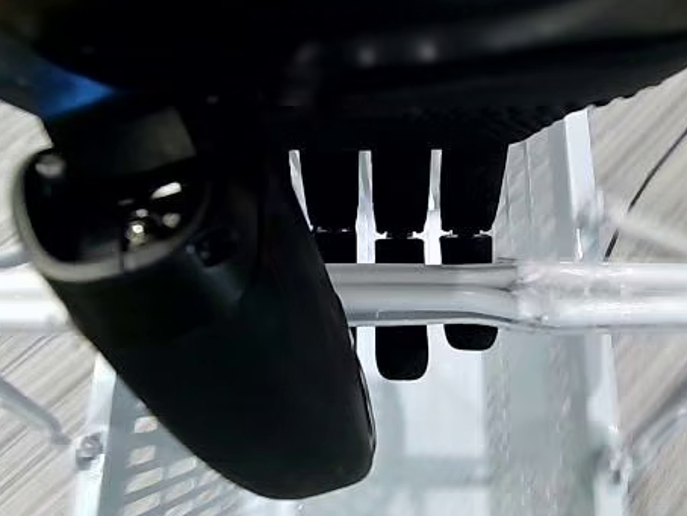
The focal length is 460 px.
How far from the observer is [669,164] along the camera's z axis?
2.525 feet

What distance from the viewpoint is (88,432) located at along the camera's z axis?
22.3 cm

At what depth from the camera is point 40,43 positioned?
0.052 m

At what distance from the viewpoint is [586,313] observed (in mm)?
105

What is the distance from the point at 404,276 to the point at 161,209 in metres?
0.060

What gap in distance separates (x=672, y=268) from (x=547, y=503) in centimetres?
19.6

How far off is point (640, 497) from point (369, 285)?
614mm

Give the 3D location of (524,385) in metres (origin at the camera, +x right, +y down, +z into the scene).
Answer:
(0.113, 0.079, 0.276)

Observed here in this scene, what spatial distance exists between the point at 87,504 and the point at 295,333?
20.6 centimetres

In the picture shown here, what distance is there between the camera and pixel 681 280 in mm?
113

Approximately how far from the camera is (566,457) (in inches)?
8.79

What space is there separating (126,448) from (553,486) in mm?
228

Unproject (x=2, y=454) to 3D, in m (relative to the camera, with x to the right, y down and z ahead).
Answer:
(-0.579, 0.335, 0.789)

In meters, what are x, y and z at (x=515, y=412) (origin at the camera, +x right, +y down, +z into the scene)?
(0.117, 0.105, 0.301)

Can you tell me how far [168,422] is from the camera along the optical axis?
70 mm

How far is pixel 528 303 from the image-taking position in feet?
0.339

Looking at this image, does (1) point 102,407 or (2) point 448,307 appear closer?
(2) point 448,307

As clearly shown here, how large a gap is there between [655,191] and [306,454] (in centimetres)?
86.1

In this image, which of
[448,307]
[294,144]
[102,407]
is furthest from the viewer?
[102,407]

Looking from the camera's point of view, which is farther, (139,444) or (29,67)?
(139,444)

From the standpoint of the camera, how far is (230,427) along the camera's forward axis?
0.230ft

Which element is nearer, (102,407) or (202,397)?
(202,397)

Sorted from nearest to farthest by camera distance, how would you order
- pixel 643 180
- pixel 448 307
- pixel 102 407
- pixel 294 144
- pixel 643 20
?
pixel 643 20 → pixel 294 144 → pixel 448 307 → pixel 102 407 → pixel 643 180
